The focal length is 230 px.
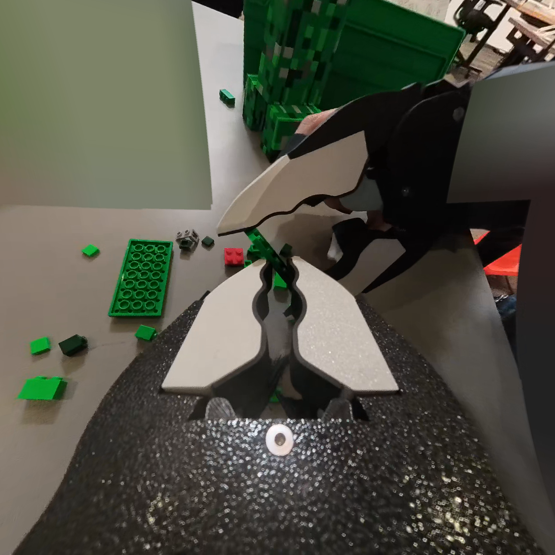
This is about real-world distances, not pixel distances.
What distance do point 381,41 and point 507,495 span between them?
47.4cm

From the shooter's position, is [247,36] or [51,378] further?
[247,36]

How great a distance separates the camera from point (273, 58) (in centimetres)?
22.9

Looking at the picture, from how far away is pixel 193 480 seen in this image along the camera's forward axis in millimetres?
44

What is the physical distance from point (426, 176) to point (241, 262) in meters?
0.14

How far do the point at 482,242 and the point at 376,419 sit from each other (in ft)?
1.87

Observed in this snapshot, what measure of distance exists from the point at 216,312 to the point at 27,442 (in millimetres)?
133

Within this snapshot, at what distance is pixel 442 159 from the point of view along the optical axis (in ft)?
0.42

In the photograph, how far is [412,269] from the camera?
0.818ft

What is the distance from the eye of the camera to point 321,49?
232 mm

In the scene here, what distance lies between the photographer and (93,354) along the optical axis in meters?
0.15

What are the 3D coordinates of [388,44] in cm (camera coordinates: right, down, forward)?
(14.3, -30.2, 30.5)

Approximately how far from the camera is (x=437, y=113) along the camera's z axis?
11.8 centimetres

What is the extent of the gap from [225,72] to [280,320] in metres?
0.41

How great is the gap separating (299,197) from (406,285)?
0.17 m

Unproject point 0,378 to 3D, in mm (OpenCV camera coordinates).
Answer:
(-156, 57, 132)

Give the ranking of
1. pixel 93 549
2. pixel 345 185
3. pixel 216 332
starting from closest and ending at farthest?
pixel 93 549 → pixel 216 332 → pixel 345 185

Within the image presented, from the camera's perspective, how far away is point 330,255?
193 mm

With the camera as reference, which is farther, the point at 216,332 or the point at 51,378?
the point at 51,378

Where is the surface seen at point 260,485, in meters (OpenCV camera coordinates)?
(-0.003, 0.039, 0.043)

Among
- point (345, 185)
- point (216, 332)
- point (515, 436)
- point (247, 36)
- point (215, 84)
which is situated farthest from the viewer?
point (215, 84)

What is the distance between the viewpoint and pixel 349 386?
64 mm
